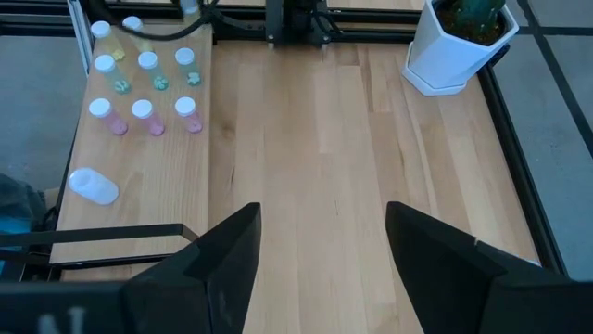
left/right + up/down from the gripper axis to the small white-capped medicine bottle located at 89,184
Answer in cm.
In the gripper's frame, pointing the fingers straight at the small white-capped medicine bottle located at 89,184 calls for a shift of 26.2 centimeters left and 9.3 centimeters down.
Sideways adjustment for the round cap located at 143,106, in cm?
21.6 centimeters left, more or less.
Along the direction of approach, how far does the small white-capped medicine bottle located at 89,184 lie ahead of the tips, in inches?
The small white-capped medicine bottle located at 89,184: 9.2 inches.
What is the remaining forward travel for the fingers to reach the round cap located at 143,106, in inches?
12.1 inches ahead.
